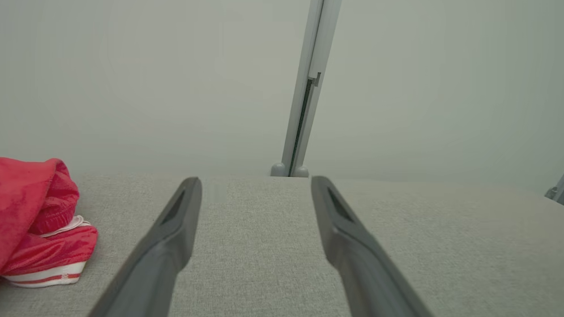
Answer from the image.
Report the depth value at the point at <558, 65>. I need it in centimeters.
Answer:
82.6 centimeters
Depth reading at the point at <116, 72>, in centimeters?
Answer:
62.0 centimeters
How far do you reckon the point at <558, 65> is from the point at <294, 34>, in centimeters?
Answer:
78.7 centimeters
Distance of the point at <547, 140> from the lens, in centimeters?
Answer:
94.4 centimeters
Report the depth value at the point at <365, 163>. I need it in centimeters.
Answer:
85.7 centimeters
Of the point at <182, 138> and the point at <43, 272>, which sits deeper in the scene?
Answer:
the point at <182, 138>
Would you say the point at <294, 34> lies more than 40 centimeters from where the camera is? (Y/N)
Answer:
Y
